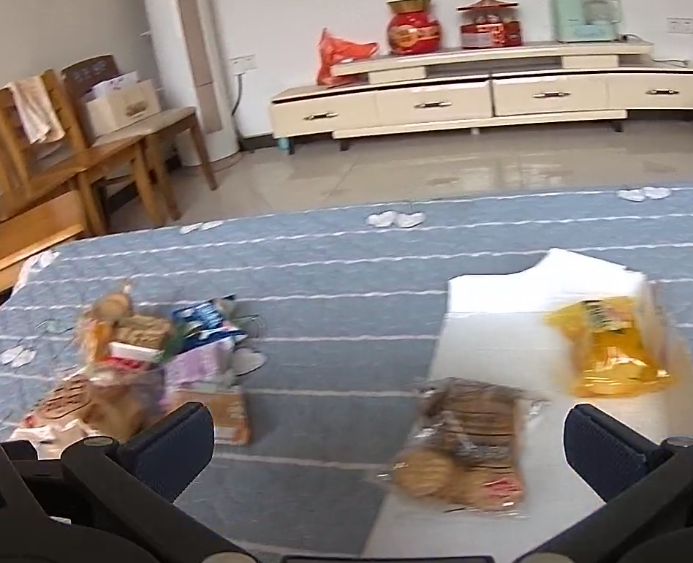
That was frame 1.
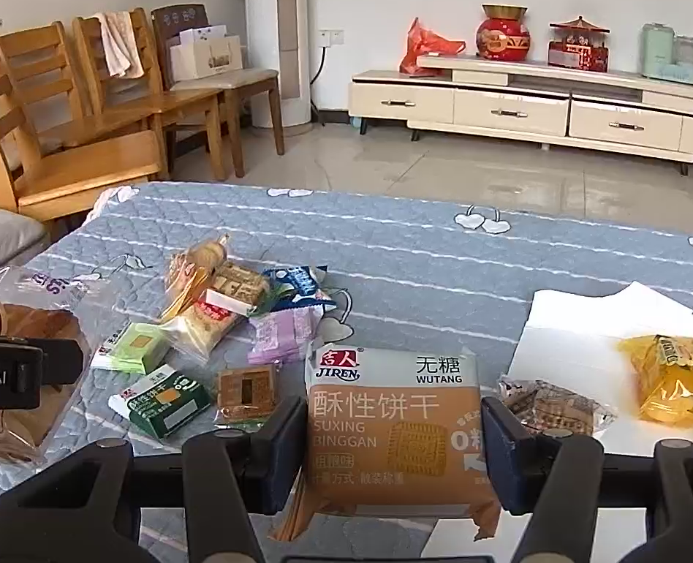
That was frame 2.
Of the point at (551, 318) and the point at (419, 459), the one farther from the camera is the point at (551, 318).
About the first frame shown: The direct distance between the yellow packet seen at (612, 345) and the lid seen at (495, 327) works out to 0.114 metres.
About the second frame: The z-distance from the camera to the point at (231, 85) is 2.085 metres.
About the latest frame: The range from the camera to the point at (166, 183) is 0.807 metres.
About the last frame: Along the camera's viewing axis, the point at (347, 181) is 2.141 metres out.
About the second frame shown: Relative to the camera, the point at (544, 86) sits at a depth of 2.306 metres.
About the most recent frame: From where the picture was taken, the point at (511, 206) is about 1.863 metres away.
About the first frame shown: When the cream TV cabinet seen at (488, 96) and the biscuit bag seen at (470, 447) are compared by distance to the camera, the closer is the biscuit bag.
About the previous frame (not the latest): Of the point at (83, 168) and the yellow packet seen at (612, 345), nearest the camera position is the yellow packet seen at (612, 345).
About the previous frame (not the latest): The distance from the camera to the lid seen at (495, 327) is 0.397 metres.
